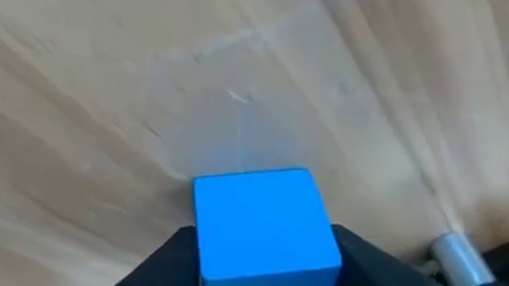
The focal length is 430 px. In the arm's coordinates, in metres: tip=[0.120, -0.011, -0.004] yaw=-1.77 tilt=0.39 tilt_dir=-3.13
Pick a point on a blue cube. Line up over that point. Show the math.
Blue cube: pixel (261, 253)
Where the gripper would land: (262, 244)
Gap right in the picture ≈ -0.003 m
Gap up in the picture ≈ 0.013 m (measured in the arm's xy plane; from this camera angle, the point appears below the landing spot)
Picture right, in the arm's axes = (cos(yaw), sin(yaw)) = (cos(-1.77), sin(-1.77)) = (-0.198, -0.980)
Picture up, in the arm's axes = (-sin(yaw), cos(yaw)) = (0.980, -0.198)
Move = gap right * picture right + gap up * picture up = -0.003 * (-0.198, -0.980) + 0.013 * (0.980, -0.198) = (0.013, 0.000) m
Goal = tip + move = (0.120, -0.011) + (0.013, 0.000) = (0.133, -0.011) m
Distance to move = sqrt(0.013^2 + 0.000^2) = 0.013 m
Already lined up (within 0.02 m)? 0.013 < 0.02, so yes
